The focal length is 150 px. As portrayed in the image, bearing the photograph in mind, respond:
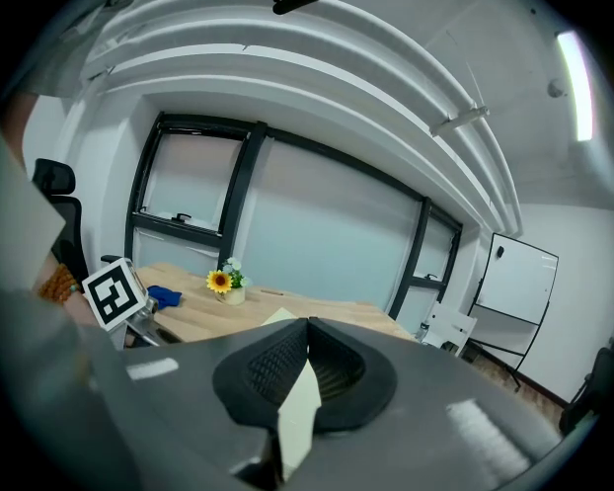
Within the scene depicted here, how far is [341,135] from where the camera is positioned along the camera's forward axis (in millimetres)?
821

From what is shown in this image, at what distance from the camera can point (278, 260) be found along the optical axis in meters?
1.105

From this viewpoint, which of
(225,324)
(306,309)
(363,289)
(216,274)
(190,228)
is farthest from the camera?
(363,289)

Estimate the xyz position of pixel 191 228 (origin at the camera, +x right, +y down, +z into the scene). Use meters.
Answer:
(-0.819, -0.119, 0.904)

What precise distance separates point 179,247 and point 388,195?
5.863ft

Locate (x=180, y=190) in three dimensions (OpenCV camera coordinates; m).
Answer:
(-0.938, -0.408, 0.866)

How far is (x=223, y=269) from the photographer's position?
1.648 ft

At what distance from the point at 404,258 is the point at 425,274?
47.3cm

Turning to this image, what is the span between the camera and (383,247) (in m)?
1.280

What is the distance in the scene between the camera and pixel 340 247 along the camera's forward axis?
1.190 m

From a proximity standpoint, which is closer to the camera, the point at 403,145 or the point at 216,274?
the point at 216,274

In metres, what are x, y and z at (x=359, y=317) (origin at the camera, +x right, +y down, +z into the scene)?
(0.275, 0.377, 0.709)

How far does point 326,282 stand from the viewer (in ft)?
3.980

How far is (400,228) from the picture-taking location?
1.291 m

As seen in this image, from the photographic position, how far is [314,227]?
3.676ft

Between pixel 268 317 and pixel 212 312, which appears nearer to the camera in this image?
pixel 212 312

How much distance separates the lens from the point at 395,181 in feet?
3.796

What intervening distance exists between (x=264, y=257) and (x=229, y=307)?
57.8 centimetres

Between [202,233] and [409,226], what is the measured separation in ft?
5.902

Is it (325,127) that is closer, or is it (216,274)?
(216,274)

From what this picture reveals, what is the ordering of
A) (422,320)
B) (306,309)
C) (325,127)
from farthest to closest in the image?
(422,320) → (325,127) → (306,309)

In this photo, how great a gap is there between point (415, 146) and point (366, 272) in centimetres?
111.2

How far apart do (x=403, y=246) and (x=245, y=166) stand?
1.538 meters
